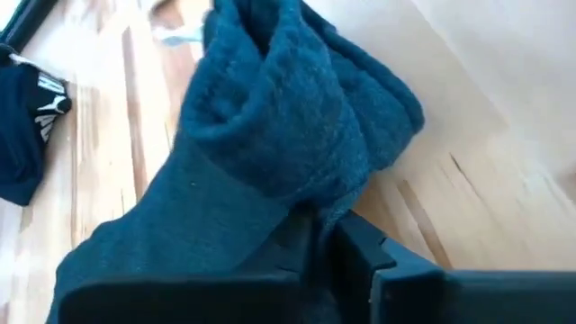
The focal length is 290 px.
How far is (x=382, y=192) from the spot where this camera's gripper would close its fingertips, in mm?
33

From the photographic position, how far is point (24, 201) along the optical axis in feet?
1.05

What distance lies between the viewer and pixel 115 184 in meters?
0.24

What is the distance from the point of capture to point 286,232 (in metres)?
0.08

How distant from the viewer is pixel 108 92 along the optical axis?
289mm

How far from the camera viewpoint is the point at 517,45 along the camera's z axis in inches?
4.32

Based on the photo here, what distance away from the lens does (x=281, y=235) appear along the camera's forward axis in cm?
7.5

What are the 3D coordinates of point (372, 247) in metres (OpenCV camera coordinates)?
(0.019, 0.020, 0.068)

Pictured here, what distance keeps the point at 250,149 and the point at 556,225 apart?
10.1 cm

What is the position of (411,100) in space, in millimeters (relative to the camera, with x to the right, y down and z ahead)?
(44, -23, 107)

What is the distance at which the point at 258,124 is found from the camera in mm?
89

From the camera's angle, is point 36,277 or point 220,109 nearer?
point 220,109

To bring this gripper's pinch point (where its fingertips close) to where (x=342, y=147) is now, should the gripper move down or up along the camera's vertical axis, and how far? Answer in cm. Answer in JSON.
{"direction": "up", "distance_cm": 2.4}

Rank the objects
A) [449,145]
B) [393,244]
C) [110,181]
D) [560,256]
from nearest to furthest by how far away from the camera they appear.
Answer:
1. [393,244]
2. [560,256]
3. [449,145]
4. [110,181]

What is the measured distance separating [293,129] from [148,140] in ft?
0.59

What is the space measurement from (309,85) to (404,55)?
6.6cm

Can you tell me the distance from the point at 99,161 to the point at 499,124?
0.982 ft

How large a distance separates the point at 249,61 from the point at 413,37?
3.14 inches

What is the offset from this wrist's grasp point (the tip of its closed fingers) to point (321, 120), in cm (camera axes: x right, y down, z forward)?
(-0.1, -3.3, -1.4)

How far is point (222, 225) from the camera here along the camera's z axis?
5.43 inches

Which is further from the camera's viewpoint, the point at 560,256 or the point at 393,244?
the point at 560,256

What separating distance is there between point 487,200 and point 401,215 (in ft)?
0.10

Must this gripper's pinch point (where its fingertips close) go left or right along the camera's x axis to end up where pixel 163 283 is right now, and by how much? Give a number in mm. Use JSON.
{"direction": "left", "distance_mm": 26}

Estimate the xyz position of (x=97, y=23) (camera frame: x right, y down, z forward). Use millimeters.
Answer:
(-233, -168, 347)

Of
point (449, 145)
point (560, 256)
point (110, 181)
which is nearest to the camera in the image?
point (560, 256)

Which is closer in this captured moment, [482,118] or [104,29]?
[482,118]

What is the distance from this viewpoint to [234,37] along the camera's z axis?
0.10 meters
